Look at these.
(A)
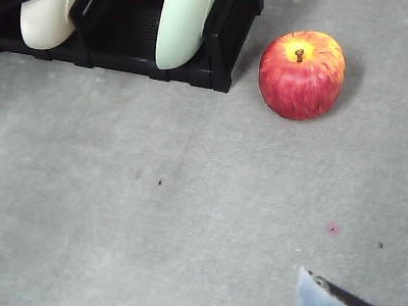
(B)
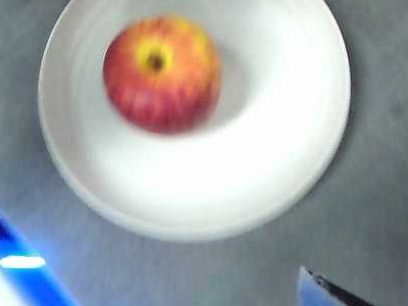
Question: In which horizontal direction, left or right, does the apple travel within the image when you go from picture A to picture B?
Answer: left

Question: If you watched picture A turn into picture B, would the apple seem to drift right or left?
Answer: left

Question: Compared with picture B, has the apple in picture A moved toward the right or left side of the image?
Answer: right

